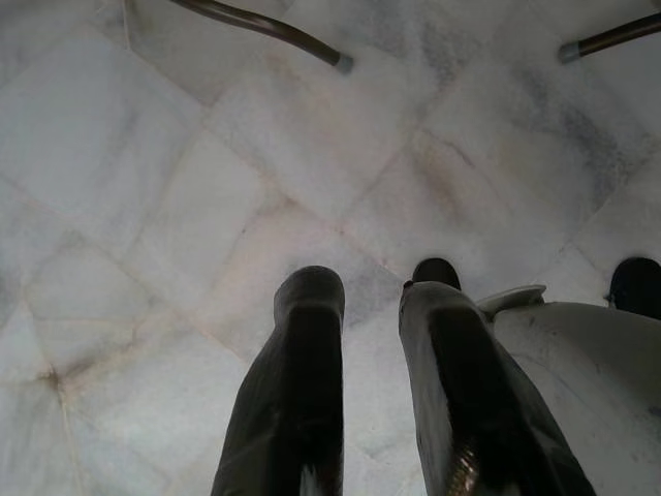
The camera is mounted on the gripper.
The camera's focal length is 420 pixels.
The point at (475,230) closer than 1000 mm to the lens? yes
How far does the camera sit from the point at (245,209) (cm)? ~66.2 cm
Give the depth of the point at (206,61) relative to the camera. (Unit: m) ~0.666 m
